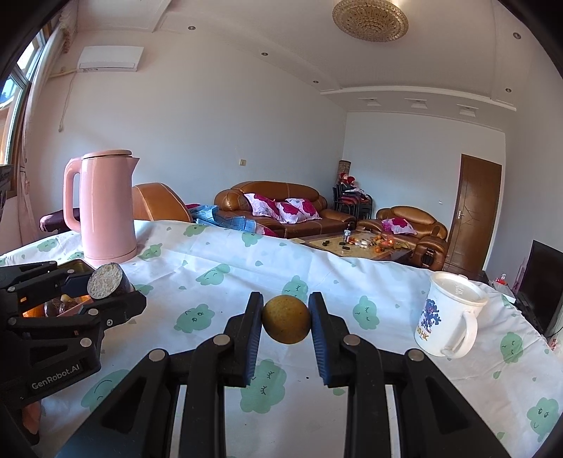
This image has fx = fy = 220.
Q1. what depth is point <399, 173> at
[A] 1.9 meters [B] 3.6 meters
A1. [B] 3.6 meters

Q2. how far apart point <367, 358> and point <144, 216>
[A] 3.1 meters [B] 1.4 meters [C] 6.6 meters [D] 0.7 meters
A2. [B] 1.4 meters

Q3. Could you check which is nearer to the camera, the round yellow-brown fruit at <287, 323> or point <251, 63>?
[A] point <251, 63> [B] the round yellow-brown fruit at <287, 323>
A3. [B] the round yellow-brown fruit at <287, 323>

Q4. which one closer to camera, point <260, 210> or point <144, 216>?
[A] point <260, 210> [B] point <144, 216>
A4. [B] point <144, 216>

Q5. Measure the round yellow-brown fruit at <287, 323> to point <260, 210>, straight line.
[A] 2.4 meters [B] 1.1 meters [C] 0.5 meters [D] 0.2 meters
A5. [A] 2.4 meters

